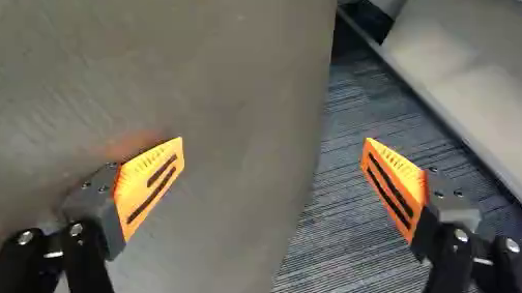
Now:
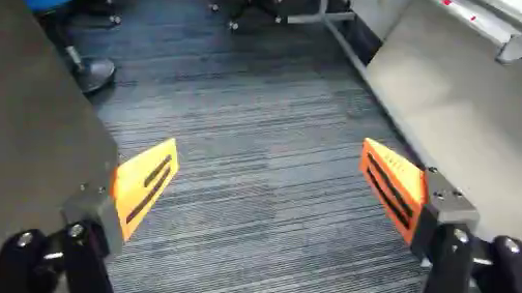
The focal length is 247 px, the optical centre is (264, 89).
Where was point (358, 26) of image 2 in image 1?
[366, 7]
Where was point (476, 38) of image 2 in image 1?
[495, 0]
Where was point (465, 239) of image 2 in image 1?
on the gripper
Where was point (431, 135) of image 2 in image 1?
[459, 103]
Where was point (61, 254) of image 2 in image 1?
on the gripper
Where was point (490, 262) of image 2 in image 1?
on the gripper
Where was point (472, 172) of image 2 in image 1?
[507, 133]
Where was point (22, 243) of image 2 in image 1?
on the gripper
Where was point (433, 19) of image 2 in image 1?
out of view
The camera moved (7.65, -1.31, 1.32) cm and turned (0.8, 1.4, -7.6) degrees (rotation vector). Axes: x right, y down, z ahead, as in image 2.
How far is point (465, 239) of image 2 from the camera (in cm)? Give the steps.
Same point in image 1: it moves with the camera, so can't triangulate
Depth by eye ~ 10.2 cm
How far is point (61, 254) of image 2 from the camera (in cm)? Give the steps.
Same point in image 1: it moves with the camera, so can't triangulate
Depth by eye ~ 9.7 cm
